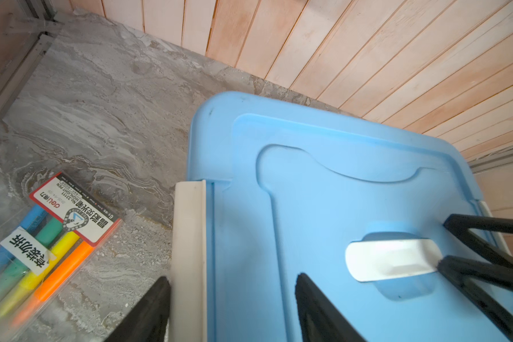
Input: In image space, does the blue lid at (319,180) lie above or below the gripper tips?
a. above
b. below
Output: a. above
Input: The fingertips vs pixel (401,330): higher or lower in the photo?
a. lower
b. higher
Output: b. higher
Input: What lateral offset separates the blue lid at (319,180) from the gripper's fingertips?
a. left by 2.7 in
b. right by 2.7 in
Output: b. right by 2.7 in
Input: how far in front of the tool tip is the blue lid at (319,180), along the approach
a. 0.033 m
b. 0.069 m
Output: b. 0.069 m
